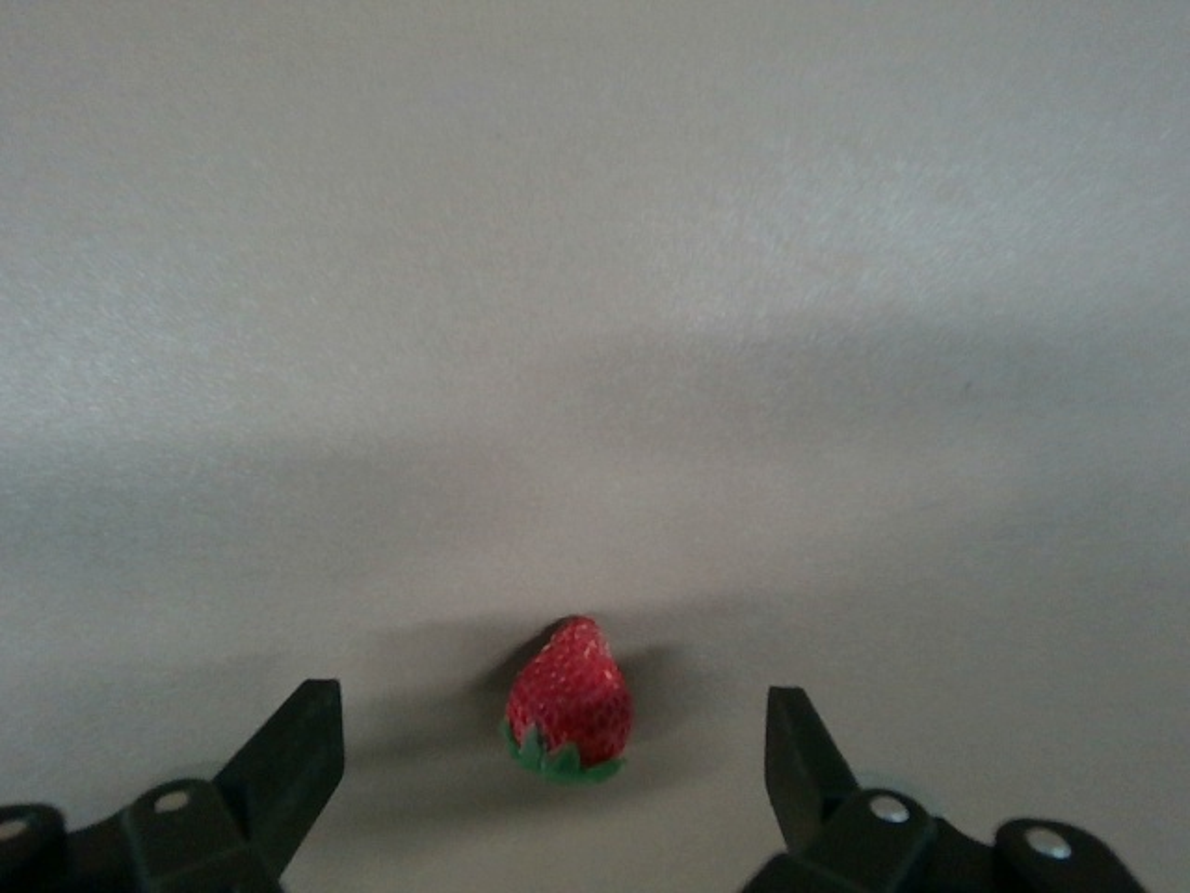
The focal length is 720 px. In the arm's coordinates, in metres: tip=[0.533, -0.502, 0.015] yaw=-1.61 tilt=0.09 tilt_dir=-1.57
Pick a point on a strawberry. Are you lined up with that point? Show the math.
Strawberry: pixel (568, 717)
Spot straight below the gripper: (555, 727)
Gap right in the image ≈ 0.003 m
Gap up in the image ≈ 0.002 m
Image right, in the arm's axes = (cos(yaw), sin(yaw)) = (cos(-1.61), sin(-1.61)) = (-0.039, -0.999)
Image up, in the arm's axes = (-sin(yaw), cos(yaw)) = (0.999, -0.039)
Move = gap right × image right + gap up × image up = 0.003 × (-0.039, -0.999) + 0.002 × (0.999, -0.039) = (0.002, -0.003) m
New position = tip + move = (0.533, -0.502) + (0.002, -0.003) = (0.535, -0.505) m
Distance to move = √(0.002² + (-0.003)²) = 0.004 m
Lined up (within 0.02 m)? 0.004 < 0.02, so yes
